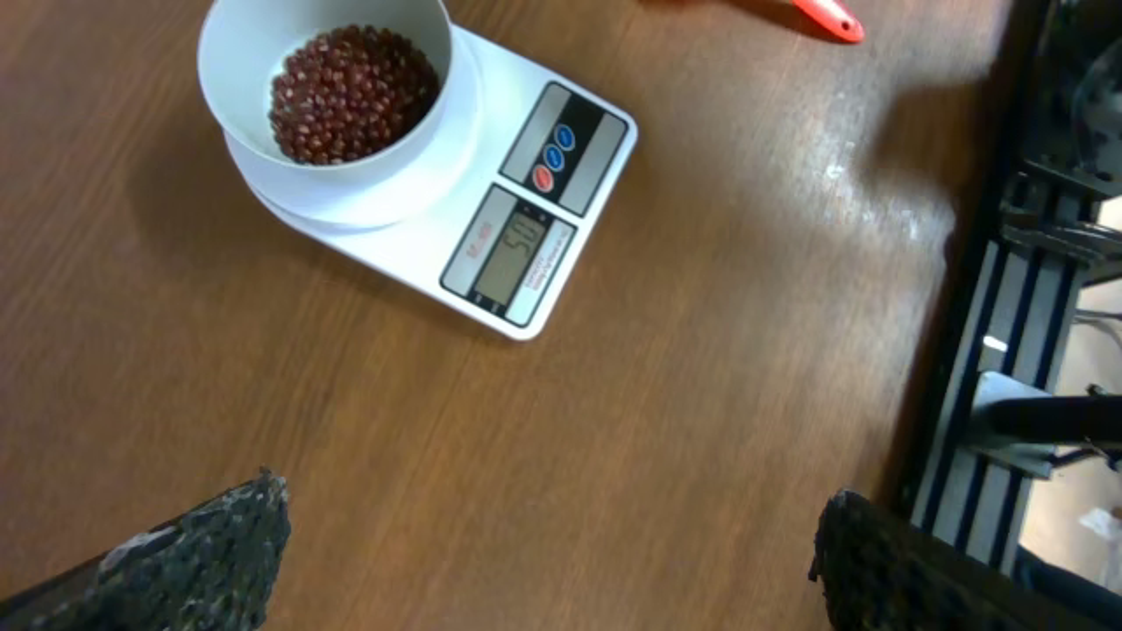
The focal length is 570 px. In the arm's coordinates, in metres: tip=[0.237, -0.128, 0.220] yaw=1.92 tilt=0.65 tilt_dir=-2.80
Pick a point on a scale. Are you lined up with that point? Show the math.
Scale: at (497, 200)
Where the gripper would land if lowered vertically: (555, 454)
Offset right in the picture ~ -0.036 m
Offset up in the picture ~ 0.142 m
Picture right, in the arm's axes = (cos(yaw), sin(yaw)) = (cos(1.92), sin(1.92)) = (-0.342, 0.940)
Picture up, in the arm's axes = (-sin(yaw), cos(yaw)) = (-0.940, -0.342)
Move = offset right * picture right + offset up * picture up = -0.036 * (-0.342, 0.940) + 0.142 * (-0.940, -0.342) = (-0.121, -0.082) m
Target = tip + move = (0.237, -0.128) + (-0.121, -0.082) = (0.116, -0.210) m
Distance to move = sqrt((-0.121)**2 + (-0.082)**2) = 0.146 m
Lined up (within 0.02 m)? 0.146 >= 0.02, so no
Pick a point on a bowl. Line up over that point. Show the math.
Bowl: at (255, 28)
Where the gripper would land if lowered vertically: (555, 454)
Offset right in the picture ~ -0.158 m
Offset up in the picture ~ 0.213 m
Picture right, in the arm's axes = (cos(yaw), sin(yaw)) = (cos(1.92), sin(1.92)) = (-0.342, 0.940)
Picture up, in the arm's axes = (-sin(yaw), cos(yaw)) = (-0.940, -0.342)
Move = offset right * picture right + offset up * picture up = -0.158 * (-0.342, 0.940) + 0.213 * (-0.940, -0.342) = (-0.146, -0.221) m
Target = tip + move = (0.237, -0.128) + (-0.146, -0.221) = (0.091, -0.349) m
Distance to move = sqrt((-0.146)**2 + (-0.221)**2) = 0.265 m
Lined up already (within 0.02 m)? 0.265 >= 0.02, so no
